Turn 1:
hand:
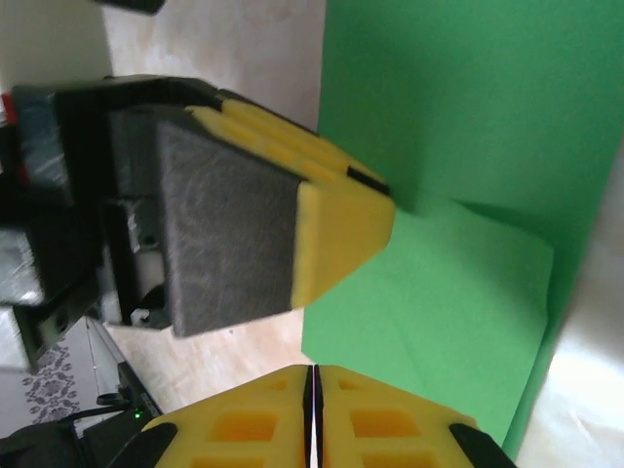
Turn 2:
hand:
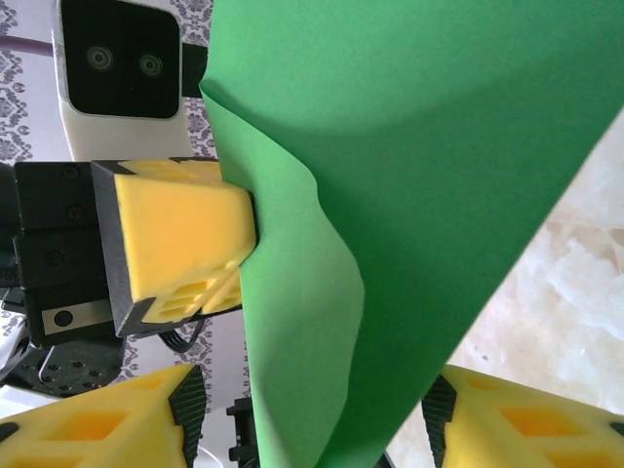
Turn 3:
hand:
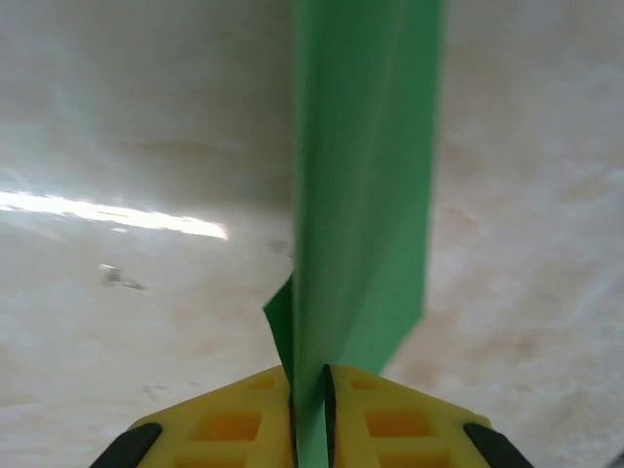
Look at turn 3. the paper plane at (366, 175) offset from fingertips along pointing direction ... 5.5 centimeters
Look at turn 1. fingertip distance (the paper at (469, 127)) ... 8.0 centimeters
